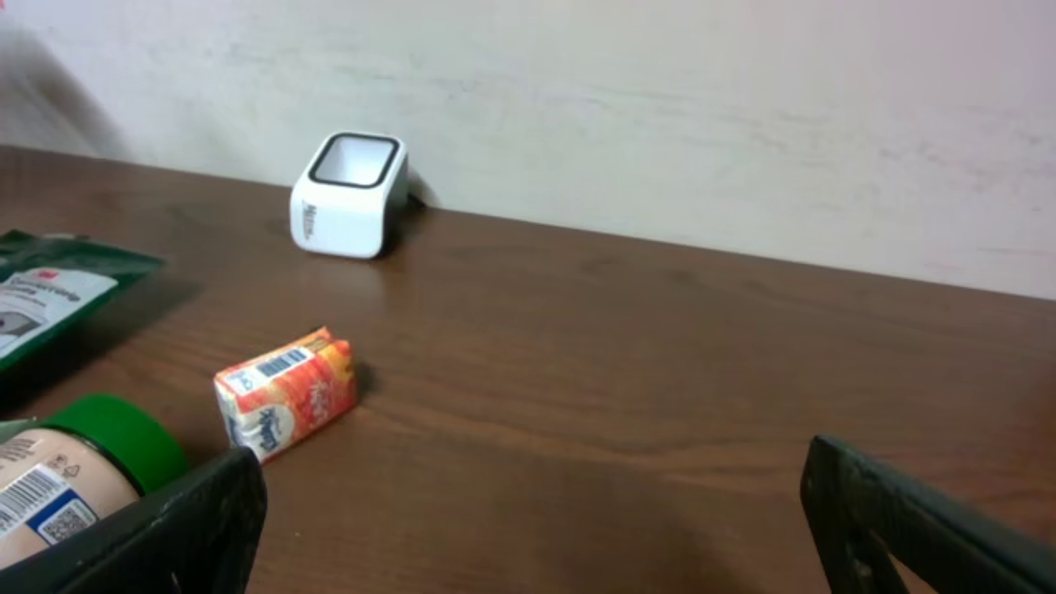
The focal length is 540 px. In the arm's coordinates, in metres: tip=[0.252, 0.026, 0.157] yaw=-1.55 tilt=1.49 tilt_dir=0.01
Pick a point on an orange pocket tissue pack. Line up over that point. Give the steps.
Orange pocket tissue pack: at (284, 393)
Going straight down, the gripper lands: below the image
Gap right in the image ≈ -0.120 m
Gap up in the image ≈ 0.157 m
Image right, in the arm's axes = (cos(yaw), sin(yaw)) = (cos(-1.55), sin(-1.55)) = (0.021, -1.000)
Image up, in the arm's axes = (-sin(yaw), cos(yaw)) = (1.000, 0.021)
Move = gap right × image right + gap up × image up = -0.120 × (0.021, -1.000) + 0.157 × (1.000, 0.021) = (0.154, 0.123) m
New position = tip + move = (0.252, 0.026) + (0.154, 0.123) = (0.406, 0.149) m
Length of the move = √(0.154² + 0.123²) = 0.197 m
Lined up to begin with (within 0.02 m)? 0.197 ≥ 0.02, so no
